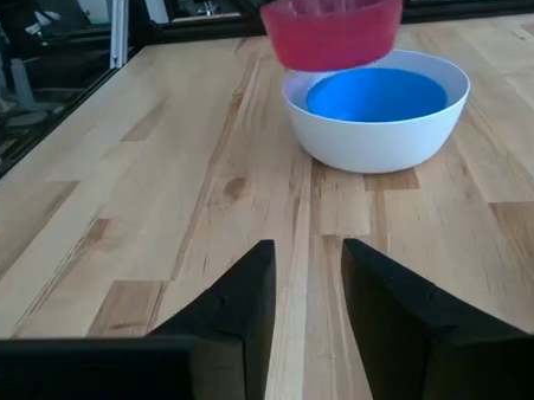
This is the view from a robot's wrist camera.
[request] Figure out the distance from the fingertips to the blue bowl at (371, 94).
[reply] 31.2 centimetres
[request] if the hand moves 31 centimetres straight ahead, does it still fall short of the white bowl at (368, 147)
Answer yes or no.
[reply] no
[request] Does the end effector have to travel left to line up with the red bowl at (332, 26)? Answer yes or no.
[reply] no
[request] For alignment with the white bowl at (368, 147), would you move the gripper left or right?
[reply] right
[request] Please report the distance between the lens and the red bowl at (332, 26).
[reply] 28.1 centimetres
